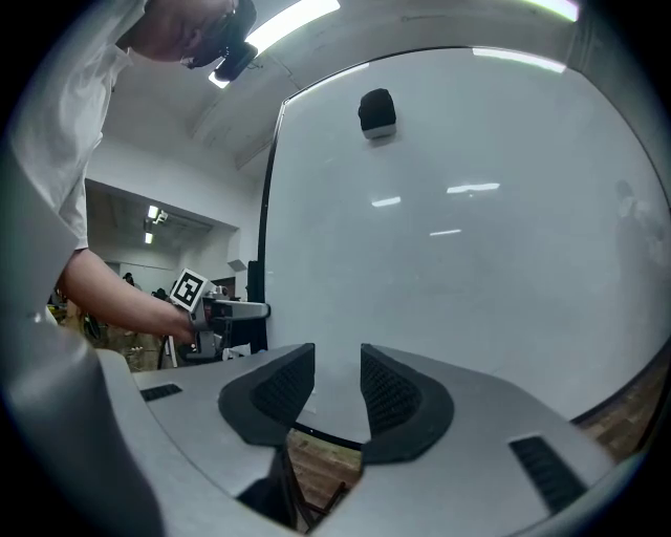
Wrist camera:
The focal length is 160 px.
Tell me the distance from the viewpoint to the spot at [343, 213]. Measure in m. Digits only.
0.205

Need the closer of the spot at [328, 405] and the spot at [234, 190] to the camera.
spot at [328, 405]

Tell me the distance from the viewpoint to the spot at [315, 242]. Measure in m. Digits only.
0.219

